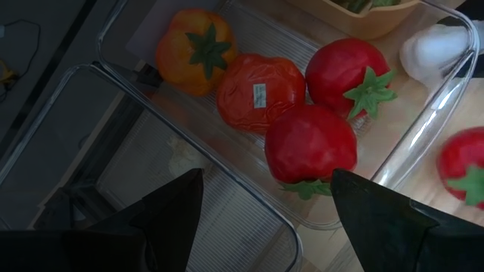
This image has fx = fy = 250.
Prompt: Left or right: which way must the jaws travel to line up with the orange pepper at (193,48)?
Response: left

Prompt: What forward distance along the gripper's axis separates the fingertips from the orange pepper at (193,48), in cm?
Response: 13.1 centimeters

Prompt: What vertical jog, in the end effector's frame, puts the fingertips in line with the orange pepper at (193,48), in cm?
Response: 5.6 centimeters up

